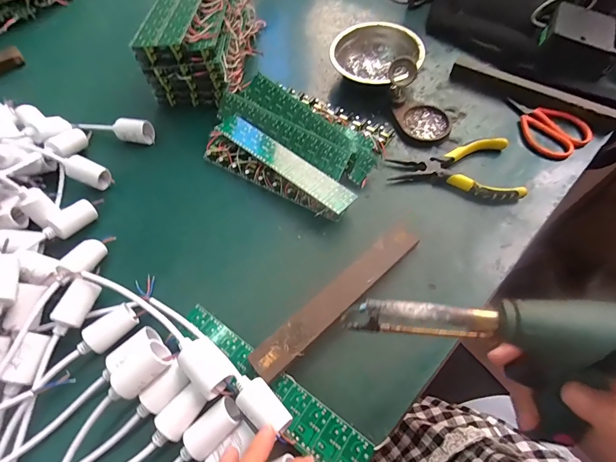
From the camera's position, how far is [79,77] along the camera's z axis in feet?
1.737

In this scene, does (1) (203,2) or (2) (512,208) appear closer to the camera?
(2) (512,208)

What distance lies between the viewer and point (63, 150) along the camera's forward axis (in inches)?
16.41

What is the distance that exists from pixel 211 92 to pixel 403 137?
0.270 m

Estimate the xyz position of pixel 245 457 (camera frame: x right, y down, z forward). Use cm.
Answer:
(-4.2, 15.3, 22.4)

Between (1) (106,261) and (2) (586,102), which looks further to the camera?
(2) (586,102)

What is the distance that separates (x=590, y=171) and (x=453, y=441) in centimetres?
49.6

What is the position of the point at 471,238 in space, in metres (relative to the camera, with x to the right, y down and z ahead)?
(0.179, 0.008, 0.364)

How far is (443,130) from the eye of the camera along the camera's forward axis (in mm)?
431

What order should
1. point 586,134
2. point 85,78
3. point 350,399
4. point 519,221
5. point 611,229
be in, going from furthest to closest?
point 611,229 > point 85,78 > point 586,134 > point 519,221 > point 350,399

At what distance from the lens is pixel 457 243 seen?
1.187 feet

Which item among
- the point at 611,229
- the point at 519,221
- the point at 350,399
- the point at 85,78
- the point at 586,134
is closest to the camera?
the point at 350,399

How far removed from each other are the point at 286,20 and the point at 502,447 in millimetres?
878

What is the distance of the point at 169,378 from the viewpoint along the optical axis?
0.946ft

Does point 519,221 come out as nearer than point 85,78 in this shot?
Yes

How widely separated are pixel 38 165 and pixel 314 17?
0.637m

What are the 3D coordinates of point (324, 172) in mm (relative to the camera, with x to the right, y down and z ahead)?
(20, -70, 401)

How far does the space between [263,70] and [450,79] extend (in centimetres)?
51.6

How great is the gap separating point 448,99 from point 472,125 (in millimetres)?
55

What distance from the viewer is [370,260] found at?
0.341m

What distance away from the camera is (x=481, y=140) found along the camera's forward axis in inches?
16.03

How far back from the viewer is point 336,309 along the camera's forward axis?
12.50 inches

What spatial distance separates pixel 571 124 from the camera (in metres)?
0.418
